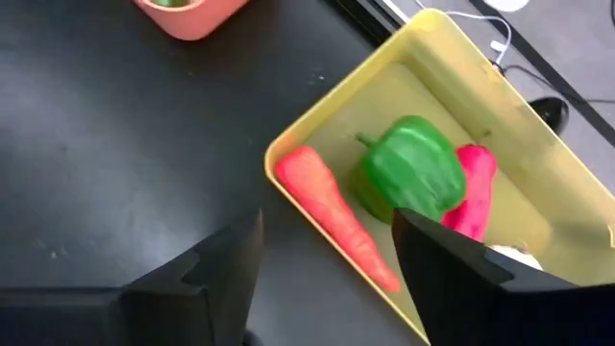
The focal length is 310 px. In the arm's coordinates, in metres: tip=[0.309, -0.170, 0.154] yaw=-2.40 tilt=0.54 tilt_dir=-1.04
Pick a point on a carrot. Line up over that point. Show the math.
Carrot: at (332, 211)
Where the gripper would land: (294, 223)
Offset right in the picture ~ 0.025 m
Offset up in the picture ~ 0.008 m
Picture right, in the arm's axes = (cos(yaw), sin(yaw)) = (cos(-2.40), sin(-2.40)) = (-0.737, -0.675)
Picture up, in the arm's axes = (-sin(yaw), cos(yaw)) = (0.675, -0.737)
Move = offset right * picture right + offset up * picture up = 0.025 * (-0.737, -0.675) + 0.008 * (0.675, -0.737) = (-0.013, -0.023) m
New position = tip + move = (0.309, -0.170) + (-0.013, -0.023) = (0.296, -0.193) m
Length of the move = sqrt((-0.013)**2 + (-0.023)**2) = 0.026 m
Already lined up (within 0.02 m)? 0.026 >= 0.02, so no
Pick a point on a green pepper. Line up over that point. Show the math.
Green pepper: at (413, 173)
Where the gripper would land: (294, 223)
Offset right in the picture ~ 0.076 m
Offset up in the picture ~ 0.034 m
Picture right, in the arm's axes = (cos(yaw), sin(yaw)) = (cos(-2.40), sin(-2.40)) = (-0.737, -0.675)
Picture up, in the arm's axes = (-sin(yaw), cos(yaw)) = (0.675, -0.737)
Move = offset right * picture right + offset up * picture up = 0.076 * (-0.737, -0.675) + 0.034 * (0.675, -0.737) = (-0.033, -0.076) m
New position = tip + move = (0.309, -0.170) + (-0.033, -0.076) = (0.276, -0.246) m
Length of the move = sqrt((-0.033)**2 + (-0.076)**2) = 0.083 m
Already lined up (within 0.02 m)? 0.083 >= 0.02, so no
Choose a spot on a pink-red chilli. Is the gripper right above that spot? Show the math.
Pink-red chilli: at (474, 197)
Where the gripper would land: (294, 223)
Offset right in the picture ~ 0.146 m
Offset up in the picture ~ 0.021 m
Picture right, in the arm's axes = (cos(yaw), sin(yaw)) = (cos(-2.40), sin(-2.40)) = (-0.737, -0.675)
Picture up, in the arm's axes = (-sin(yaw), cos(yaw)) = (0.675, -0.737)
Move = offset right * picture right + offset up * picture up = 0.146 * (-0.737, -0.675) + 0.021 * (0.675, -0.737) = (-0.093, -0.114) m
New position = tip + move = (0.309, -0.170) + (-0.093, -0.114) = (0.216, -0.284) m
Length of the move = sqrt((-0.093)**2 + (-0.114)**2) = 0.147 m
Lined up (within 0.02 m)? 0.147 >= 0.02, so no
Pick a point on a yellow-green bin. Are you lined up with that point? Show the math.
Yellow-green bin: at (438, 30)
Where the gripper would land: (294, 223)
Offset right in the picture ~ 0.108 m
Offset up in the picture ~ 0.151 m
Picture right, in the arm's axes = (cos(yaw), sin(yaw)) = (cos(-2.40), sin(-2.40)) = (-0.737, -0.675)
Picture up, in the arm's axes = (-sin(yaw), cos(yaw)) = (0.675, -0.737)
Move = offset right * picture right + offset up * picture up = 0.108 * (-0.737, -0.675) + 0.151 * (0.675, -0.737) = (0.022, -0.184) m
New position = tip + move = (0.309, -0.170) + (0.022, -0.184) = (0.331, -0.354) m
Length of the move = sqrt(0.022**2 + (-0.184)**2) = 0.185 m
Lined up (within 0.02 m)? 0.185 >= 0.02, so no
